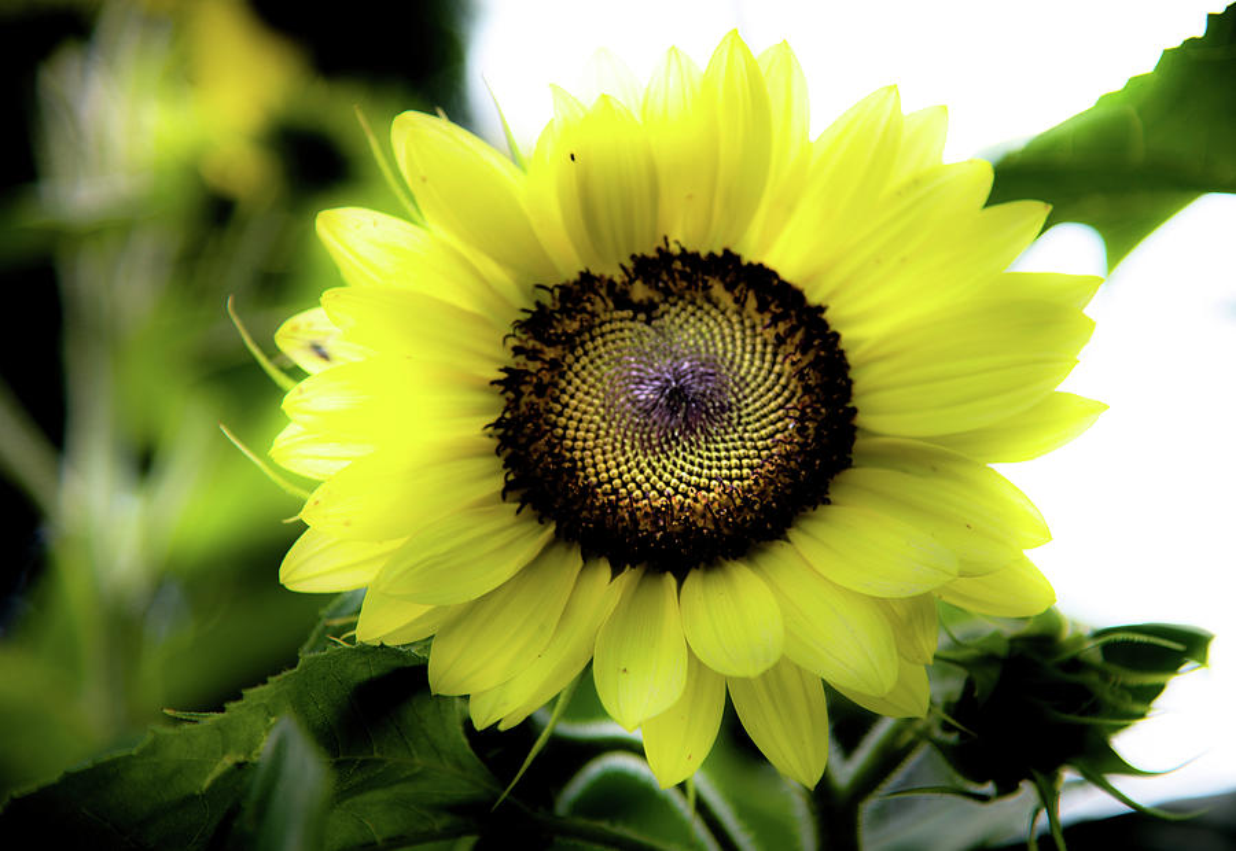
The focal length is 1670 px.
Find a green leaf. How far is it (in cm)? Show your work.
Location: (1154, 647)
Endpoints: (1091, 637), (1209, 647)
Size in pixels = sqrt((1209 - 1091)**2 + (647 - 637)**2) = 118 px
Physical size ~ 2.1 cm
Distance = focal length * physical size / size in pixels = 1670 * 2.1 / 118 = 29.7 cm
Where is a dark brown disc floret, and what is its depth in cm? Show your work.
Location: (674, 411)
Endpoints: (496, 435), (848, 386)
Size in pixels = sqrt((848 - 496)**2 + (435 - 386)**2) = 355 px
Physical size ~ 6.9 cm
Distance = focal length * physical size / size in pixels = 1670 * 6.9 / 355 = 32.5 cm
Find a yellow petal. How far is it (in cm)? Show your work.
Location: (964, 365)
Endpoints: (854, 398), (1091, 330)
Size in pixels = sqrt((1091 - 854)**2 + (398 - 330)**2) = 247 px
Physical size ~ 4.3 cm
Distance = focal length * physical size / size in pixels = 1670 * 4.3 / 247 = 29.1 cm
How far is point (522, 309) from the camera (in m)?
0.316
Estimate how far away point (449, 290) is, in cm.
30.4
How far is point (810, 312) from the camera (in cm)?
31.9
